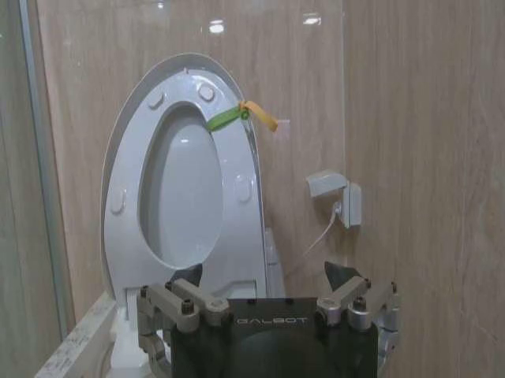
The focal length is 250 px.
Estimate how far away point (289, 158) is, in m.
0.92
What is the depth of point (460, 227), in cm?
38.4
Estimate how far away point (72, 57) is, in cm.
90.9
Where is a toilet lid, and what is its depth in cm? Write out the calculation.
Location: (181, 206)
Edges: (102, 181), (258, 172)
Size in pixels = √((258 - 102)² + (181 - 172)²) = 156 px
True size ≈ 37.1 cm
Depth = focal length · true size / size in pixels = 250 · 37.1 / 156 = 59.5 cm
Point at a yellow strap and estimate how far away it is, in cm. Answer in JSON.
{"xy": [271, 122], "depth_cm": 57.9}
